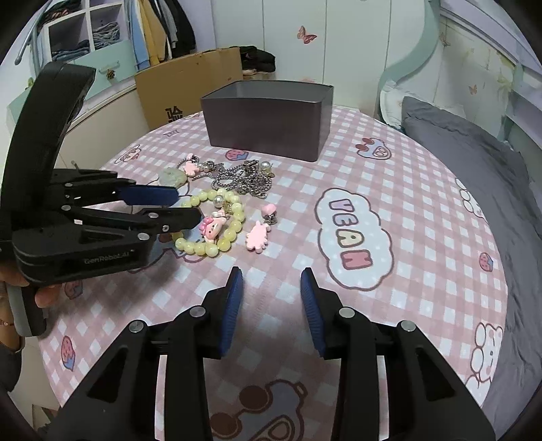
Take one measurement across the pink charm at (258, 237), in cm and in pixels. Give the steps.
True size ≈ 1.5 cm
Edge pixels: (247, 233), (267, 240)
Apparent size = √((267 − 247)² + (240 − 233)²) = 21 px
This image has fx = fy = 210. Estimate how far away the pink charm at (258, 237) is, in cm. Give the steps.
Distance from the camera = focal length × true size / apparent size = 210 × 1.5 / 21 = 15.0 cm
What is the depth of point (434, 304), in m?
0.105
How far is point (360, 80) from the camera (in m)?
1.033
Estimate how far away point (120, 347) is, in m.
0.045
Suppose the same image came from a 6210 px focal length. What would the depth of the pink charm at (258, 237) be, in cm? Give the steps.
Distance from the camera = focal length × true size / apparent size = 6210 × 1.5 / 21 = 443.6 cm
